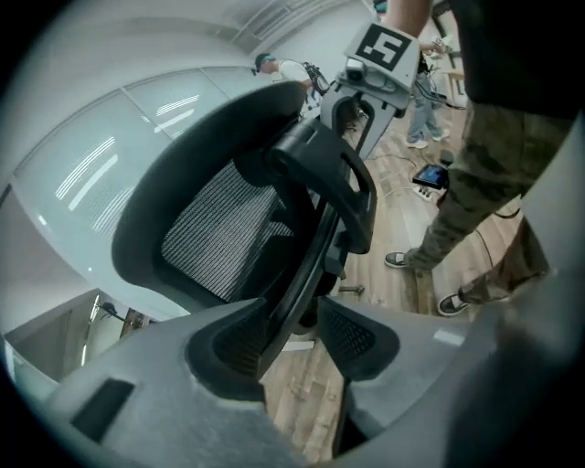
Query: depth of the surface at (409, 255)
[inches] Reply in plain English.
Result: The distance between the lens and the surface at (409, 255) is 26.5 inches.
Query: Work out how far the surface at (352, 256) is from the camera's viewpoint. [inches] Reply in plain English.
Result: Measured from the camera, the surface at (352, 256) is 38.1 inches away.
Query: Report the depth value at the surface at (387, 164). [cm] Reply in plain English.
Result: The surface at (387, 164) is at a depth of 121.3 centimetres.
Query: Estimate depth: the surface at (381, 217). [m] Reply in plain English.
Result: The surface at (381, 217) has a depth from the camera of 0.984 metres.
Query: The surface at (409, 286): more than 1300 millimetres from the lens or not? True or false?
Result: false
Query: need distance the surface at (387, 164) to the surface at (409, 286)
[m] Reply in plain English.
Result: The 3D distance between the surface at (387, 164) and the surface at (409, 286) comes to 1.219 metres.
